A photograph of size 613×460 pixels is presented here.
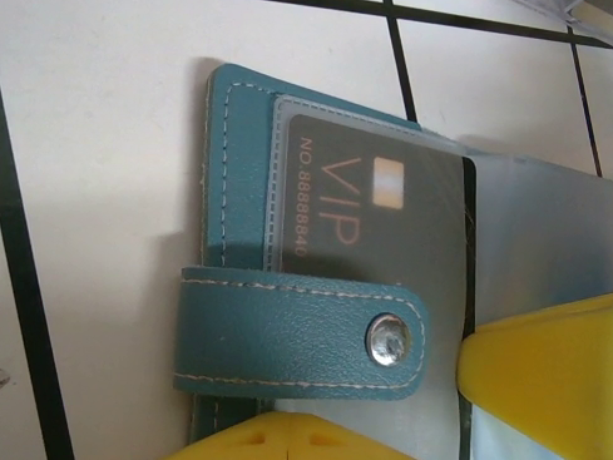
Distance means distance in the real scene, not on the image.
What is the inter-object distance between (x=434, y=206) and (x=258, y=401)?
0.204 ft

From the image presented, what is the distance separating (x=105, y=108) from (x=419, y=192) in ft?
0.230

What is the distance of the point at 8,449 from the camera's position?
72 mm

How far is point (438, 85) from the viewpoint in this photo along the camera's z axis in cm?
14.6

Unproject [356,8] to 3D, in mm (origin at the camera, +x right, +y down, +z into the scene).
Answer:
(13, -57, 131)

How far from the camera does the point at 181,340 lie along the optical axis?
8.2cm

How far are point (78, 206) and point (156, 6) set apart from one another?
0.043 metres

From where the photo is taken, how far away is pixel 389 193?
0.113 metres

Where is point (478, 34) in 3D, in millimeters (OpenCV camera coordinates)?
(54, -61, 161)

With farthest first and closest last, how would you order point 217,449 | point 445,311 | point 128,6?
point 445,311
point 128,6
point 217,449

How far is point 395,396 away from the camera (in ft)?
0.301

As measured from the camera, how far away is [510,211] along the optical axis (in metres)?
0.135

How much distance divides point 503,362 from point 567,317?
17 mm

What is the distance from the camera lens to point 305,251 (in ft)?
0.322

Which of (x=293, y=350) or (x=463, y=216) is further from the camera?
(x=463, y=216)

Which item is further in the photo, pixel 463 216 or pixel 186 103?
pixel 463 216

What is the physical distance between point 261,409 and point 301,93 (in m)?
0.065

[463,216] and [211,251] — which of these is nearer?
[211,251]

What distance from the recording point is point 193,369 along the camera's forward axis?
0.264ft

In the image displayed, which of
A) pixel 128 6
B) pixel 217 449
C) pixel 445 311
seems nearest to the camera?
pixel 217 449

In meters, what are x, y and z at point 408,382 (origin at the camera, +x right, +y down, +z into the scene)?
(0.019, 0.029, 0.093)

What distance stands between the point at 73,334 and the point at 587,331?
3.71 inches

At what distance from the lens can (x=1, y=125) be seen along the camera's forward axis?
0.258ft
